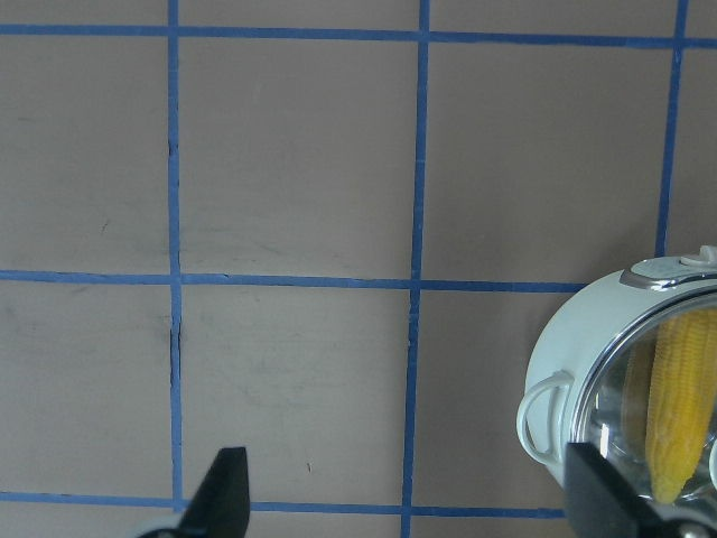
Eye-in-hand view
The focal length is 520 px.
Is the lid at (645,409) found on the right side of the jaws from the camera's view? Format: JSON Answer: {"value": true}
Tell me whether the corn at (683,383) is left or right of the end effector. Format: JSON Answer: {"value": "right"}
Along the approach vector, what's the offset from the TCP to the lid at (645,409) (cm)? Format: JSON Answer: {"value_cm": 30.3}
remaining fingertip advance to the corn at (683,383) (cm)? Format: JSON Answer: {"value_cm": 26.6}
